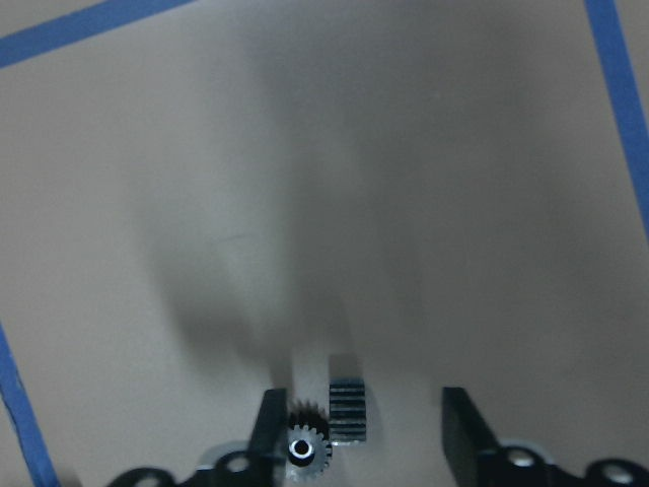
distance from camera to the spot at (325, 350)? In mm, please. 172 millimeters
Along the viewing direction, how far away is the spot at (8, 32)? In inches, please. 6.5 inches
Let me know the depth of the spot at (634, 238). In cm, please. 16.7 centimeters
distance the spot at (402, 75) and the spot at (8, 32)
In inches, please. 5.5 inches
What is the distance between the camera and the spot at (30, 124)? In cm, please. 16.8 centimeters
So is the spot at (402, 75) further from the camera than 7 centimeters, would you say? yes
